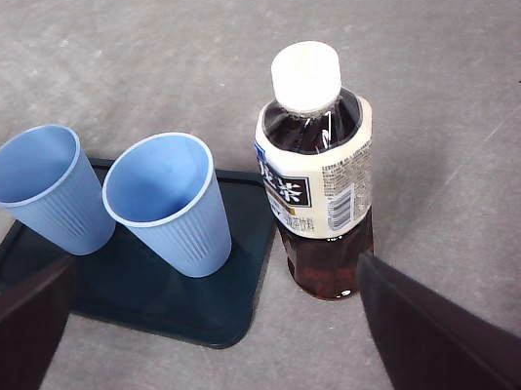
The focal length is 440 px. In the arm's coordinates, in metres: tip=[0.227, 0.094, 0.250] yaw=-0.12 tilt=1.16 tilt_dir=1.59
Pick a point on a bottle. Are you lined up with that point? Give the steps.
Bottle: at (313, 131)
Spot straight below the gripper: below the picture
Error right in the picture ≈ 0.034 m
Error up in the picture ≈ 0.094 m
Picture right, in the arm's axes = (cos(yaw), sin(yaw)) = (cos(-0.12), sin(-0.12)) = (0.993, -0.120)
Picture up, in the arm's axes = (-sin(yaw), cos(yaw)) = (0.120, 0.993)
Move = error right · picture right + error up · picture up = 0.034 · (0.993, -0.120) + 0.094 · (0.120, 0.993) = (0.045, 0.089) m
Goal = tip + move = (0.227, 0.094) + (0.045, 0.089) = (0.272, 0.183) m
Distance to move = √(0.045² + 0.089²) = 0.100 m
Lined up (within 0.02 m)? 0.100 ≥ 0.02, so no
